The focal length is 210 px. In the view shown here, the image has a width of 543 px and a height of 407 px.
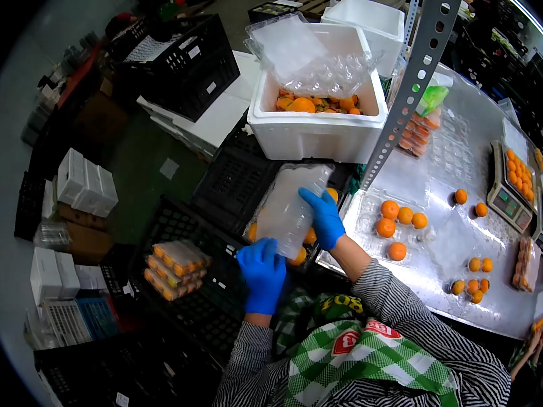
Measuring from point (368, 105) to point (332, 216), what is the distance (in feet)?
1.200

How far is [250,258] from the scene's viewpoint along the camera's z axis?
36.7cm

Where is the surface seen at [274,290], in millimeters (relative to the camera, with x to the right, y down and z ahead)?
(5, 164, 369)

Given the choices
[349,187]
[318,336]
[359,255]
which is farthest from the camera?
[349,187]

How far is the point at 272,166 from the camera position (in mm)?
580

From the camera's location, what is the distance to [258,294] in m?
0.361

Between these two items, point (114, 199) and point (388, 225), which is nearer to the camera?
point (388, 225)

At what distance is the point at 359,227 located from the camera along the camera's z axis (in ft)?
1.818

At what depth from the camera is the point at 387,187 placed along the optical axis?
55.9 centimetres

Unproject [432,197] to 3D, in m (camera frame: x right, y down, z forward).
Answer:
(0.528, -0.023, 0.534)

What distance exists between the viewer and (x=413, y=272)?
0.498 metres

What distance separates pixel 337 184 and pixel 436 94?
392mm

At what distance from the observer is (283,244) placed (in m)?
0.386

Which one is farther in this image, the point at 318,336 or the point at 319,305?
the point at 319,305

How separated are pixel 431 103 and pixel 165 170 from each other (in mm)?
1960

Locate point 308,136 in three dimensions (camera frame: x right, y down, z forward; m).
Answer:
(0.080, -0.148, 0.439)

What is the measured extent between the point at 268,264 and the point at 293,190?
0.548 feet

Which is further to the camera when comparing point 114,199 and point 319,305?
point 114,199

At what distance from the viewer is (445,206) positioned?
524 mm

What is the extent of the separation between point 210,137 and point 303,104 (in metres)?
0.719

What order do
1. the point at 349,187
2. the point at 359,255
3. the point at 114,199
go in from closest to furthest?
the point at 359,255
the point at 349,187
the point at 114,199

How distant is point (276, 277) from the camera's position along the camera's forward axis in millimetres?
368

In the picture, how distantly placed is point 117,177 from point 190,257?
1.978 meters
